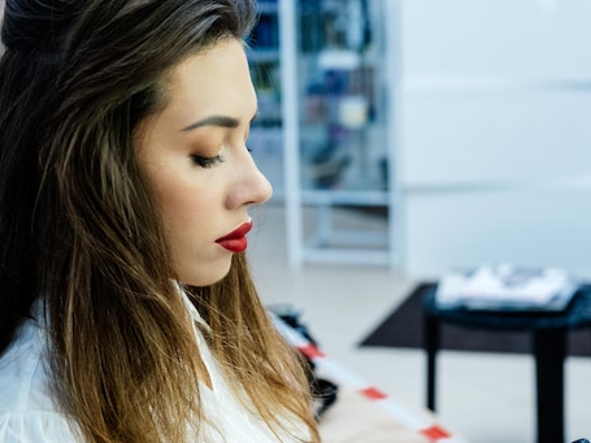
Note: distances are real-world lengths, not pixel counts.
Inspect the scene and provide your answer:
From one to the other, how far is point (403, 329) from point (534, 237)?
98 centimetres

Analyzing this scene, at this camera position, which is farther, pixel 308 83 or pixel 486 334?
pixel 308 83

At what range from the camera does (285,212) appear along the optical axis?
767 centimetres

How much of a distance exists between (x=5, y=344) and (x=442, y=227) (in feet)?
14.9

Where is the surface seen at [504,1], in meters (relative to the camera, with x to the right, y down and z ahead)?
(0.91, -0.95, 5.30)

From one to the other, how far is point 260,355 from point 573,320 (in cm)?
185

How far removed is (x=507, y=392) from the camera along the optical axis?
3975 millimetres

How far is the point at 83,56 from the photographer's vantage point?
3.57 feet

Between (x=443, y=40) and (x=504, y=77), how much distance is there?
316 mm

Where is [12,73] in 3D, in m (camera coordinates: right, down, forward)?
(-0.27, -0.14, 1.14)

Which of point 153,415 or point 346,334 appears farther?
point 346,334

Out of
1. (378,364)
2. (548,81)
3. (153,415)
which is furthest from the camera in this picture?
(548,81)

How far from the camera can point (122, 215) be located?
110cm

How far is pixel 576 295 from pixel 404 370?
3.47 feet

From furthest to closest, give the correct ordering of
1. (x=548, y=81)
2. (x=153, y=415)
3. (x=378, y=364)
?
1. (x=548, y=81)
2. (x=378, y=364)
3. (x=153, y=415)

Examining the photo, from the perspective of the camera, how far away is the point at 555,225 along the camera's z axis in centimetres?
543

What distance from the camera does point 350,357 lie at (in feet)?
14.7

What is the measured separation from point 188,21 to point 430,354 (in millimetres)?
2491

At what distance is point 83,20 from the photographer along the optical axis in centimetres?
110

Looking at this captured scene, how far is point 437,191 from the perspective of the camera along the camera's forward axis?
220 inches

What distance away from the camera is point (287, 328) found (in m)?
2.66

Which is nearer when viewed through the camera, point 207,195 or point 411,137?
point 207,195

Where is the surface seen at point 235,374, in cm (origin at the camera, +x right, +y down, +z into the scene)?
(-7, 17, 138)
